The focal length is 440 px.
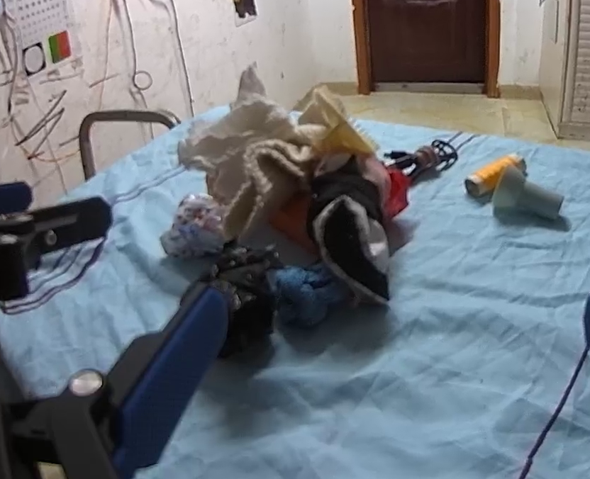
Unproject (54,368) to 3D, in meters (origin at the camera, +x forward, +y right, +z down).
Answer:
(0.229, -0.150, 0.081)

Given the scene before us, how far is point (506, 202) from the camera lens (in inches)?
10.85

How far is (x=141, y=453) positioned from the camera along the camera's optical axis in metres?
0.074

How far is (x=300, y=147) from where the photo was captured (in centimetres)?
30.5

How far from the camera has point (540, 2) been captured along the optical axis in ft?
6.336

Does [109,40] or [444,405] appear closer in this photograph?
[444,405]

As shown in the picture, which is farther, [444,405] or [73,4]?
[73,4]

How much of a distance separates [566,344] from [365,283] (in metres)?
0.108

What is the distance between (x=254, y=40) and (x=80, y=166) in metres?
1.193

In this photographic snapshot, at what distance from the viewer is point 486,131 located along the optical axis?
2044mm

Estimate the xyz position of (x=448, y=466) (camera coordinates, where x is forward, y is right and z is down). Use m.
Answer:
(0.151, 0.055, 0.094)

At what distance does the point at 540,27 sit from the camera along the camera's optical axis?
2.029m

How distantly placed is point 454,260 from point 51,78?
113.3 cm

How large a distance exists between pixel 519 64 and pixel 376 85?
3.105 feet

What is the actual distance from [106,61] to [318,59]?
71.12 inches

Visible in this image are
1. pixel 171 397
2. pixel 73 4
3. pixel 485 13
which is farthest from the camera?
pixel 485 13

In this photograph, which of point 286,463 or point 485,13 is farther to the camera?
point 485,13

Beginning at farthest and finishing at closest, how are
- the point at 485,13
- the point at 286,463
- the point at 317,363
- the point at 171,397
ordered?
the point at 485,13, the point at 317,363, the point at 286,463, the point at 171,397

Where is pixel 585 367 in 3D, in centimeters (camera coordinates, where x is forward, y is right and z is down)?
(16.9, 13.3, 6.7)

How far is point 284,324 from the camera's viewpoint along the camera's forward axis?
0.236 m

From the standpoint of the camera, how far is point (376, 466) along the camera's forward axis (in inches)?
6.31

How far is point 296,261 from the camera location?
0.929 feet

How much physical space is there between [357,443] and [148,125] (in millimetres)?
1398
